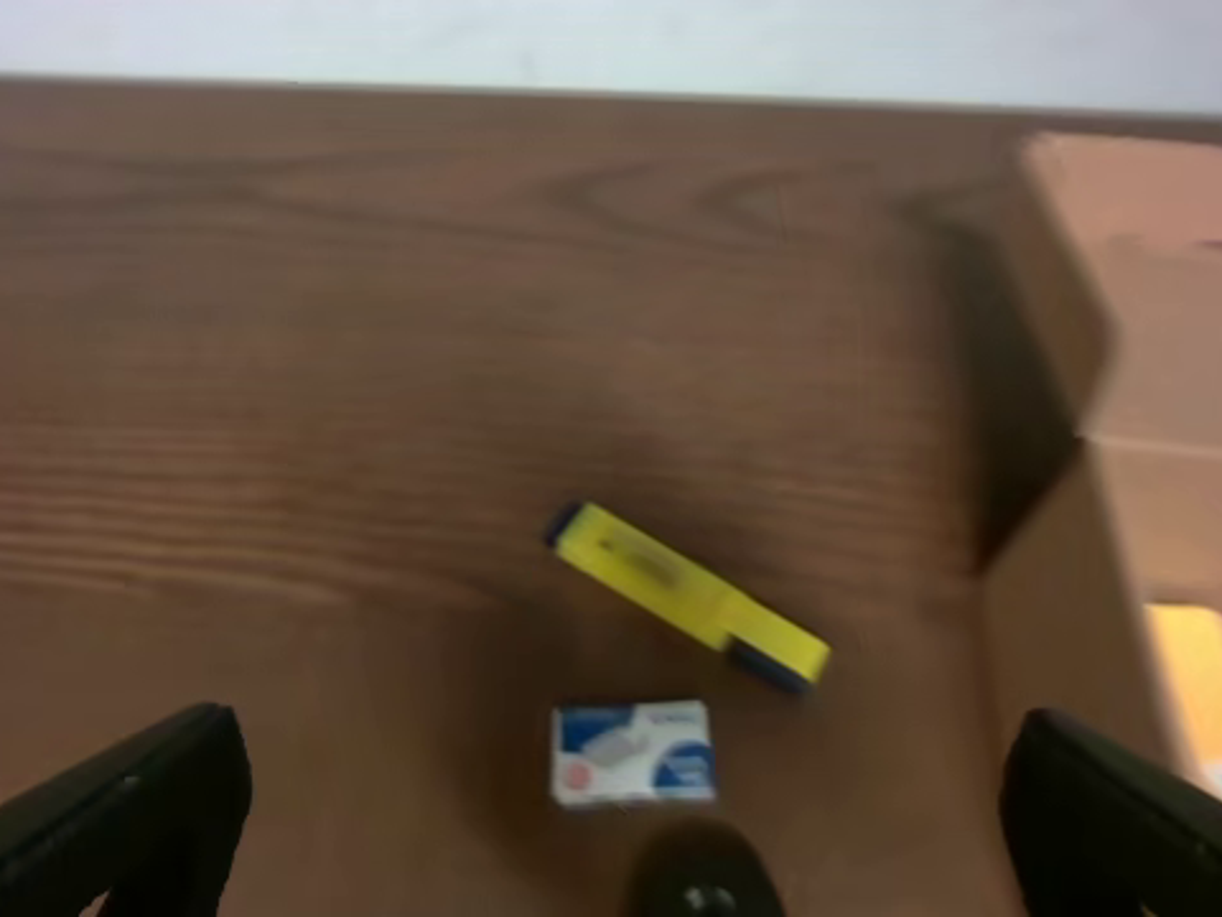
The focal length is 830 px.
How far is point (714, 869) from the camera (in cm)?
25.7
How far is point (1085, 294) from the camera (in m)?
0.26
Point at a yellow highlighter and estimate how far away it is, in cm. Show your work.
Location: (594, 538)
Opposite edges: (559, 519), (819, 675)
Size in the image = sqrt((819 - 559)**2 + (675 - 519)**2) = 303 px
Actual size ~ 11.5 cm
Depth = focal length * actual size / size in the image = 830 * 11.5 / 303 = 31.5 cm
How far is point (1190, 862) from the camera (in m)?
0.07
